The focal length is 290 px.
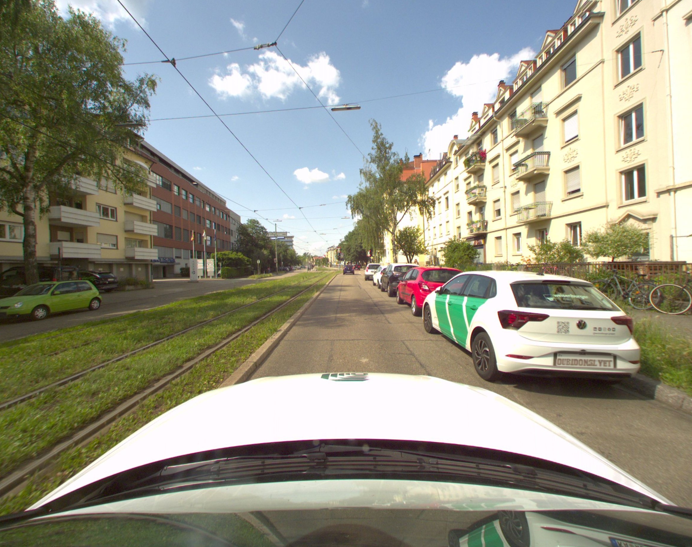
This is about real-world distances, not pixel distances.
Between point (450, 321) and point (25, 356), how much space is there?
25.5 feet

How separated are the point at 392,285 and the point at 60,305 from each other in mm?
13846

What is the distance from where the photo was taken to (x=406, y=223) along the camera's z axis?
1948 inches

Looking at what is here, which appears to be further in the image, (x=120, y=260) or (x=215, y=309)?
(x=120, y=260)

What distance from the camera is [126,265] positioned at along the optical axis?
30.5 m

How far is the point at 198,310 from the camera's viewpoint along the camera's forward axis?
9.65m

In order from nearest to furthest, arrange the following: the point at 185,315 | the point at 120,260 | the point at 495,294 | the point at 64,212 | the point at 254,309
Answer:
the point at 495,294 < the point at 185,315 < the point at 254,309 < the point at 64,212 < the point at 120,260

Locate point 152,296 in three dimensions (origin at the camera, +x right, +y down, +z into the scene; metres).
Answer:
(-13.71, 1.58, 20.19)

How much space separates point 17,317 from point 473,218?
31.0 m

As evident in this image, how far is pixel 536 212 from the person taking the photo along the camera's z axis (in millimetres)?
20633

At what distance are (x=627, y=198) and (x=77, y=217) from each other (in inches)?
1476

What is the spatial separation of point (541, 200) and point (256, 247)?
61604 mm

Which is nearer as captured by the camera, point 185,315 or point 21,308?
point 185,315

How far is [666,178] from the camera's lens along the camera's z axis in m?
12.3

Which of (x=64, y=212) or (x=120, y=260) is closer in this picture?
(x=64, y=212)

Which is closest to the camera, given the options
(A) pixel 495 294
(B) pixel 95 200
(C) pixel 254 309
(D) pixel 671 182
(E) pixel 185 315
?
(A) pixel 495 294

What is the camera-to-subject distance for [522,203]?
22.1 meters

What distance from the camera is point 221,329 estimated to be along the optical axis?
21.9 ft

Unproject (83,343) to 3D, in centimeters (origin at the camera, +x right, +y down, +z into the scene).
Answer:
(-543, 142, 590)

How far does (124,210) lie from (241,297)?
84.4 feet

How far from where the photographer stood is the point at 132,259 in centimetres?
3074

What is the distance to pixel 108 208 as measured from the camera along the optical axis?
28.1 m

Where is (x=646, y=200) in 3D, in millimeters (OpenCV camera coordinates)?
(13553, -3271, 13187)
